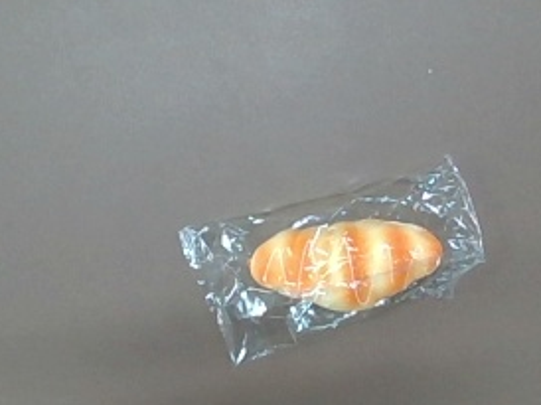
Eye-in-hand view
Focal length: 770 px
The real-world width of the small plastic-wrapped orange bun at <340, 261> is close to 6.4 cm.
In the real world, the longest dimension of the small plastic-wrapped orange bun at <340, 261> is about 13.1 cm.
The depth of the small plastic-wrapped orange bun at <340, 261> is 51.5 cm.
